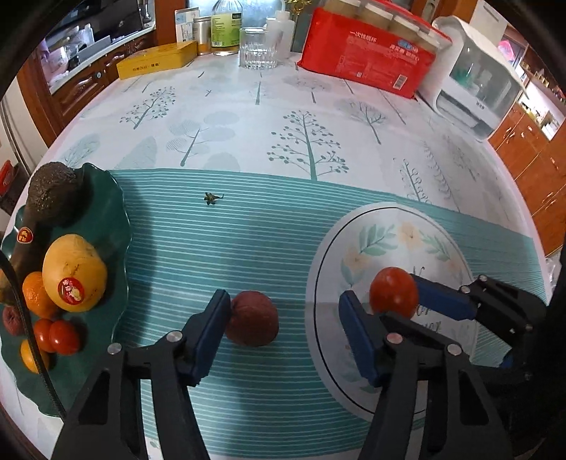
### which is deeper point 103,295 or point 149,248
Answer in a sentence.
I think point 149,248.

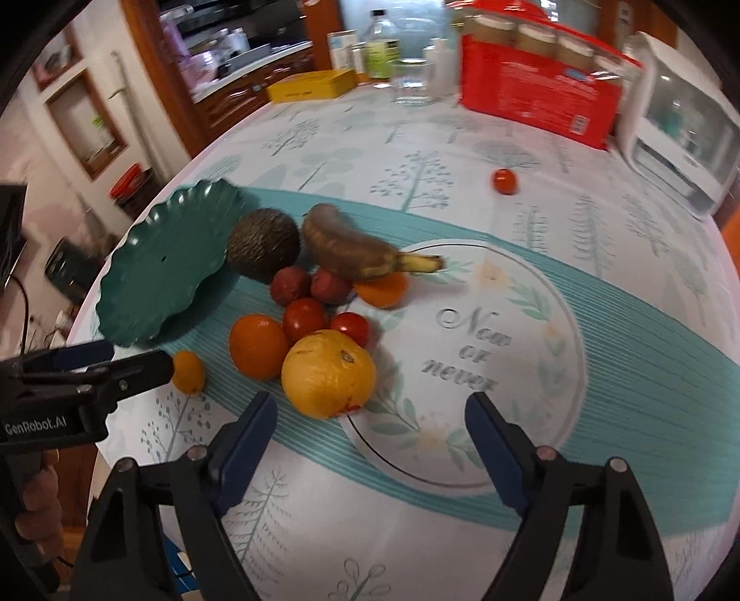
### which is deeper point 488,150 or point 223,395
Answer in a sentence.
I think point 488,150.

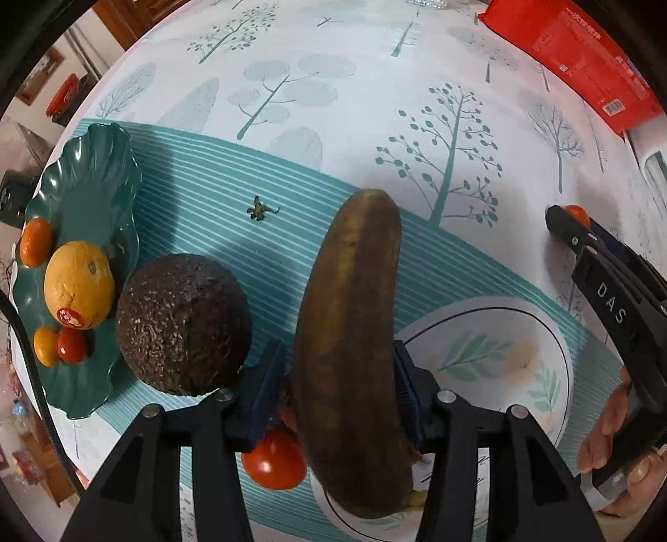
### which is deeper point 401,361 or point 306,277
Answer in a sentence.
I think point 306,277.

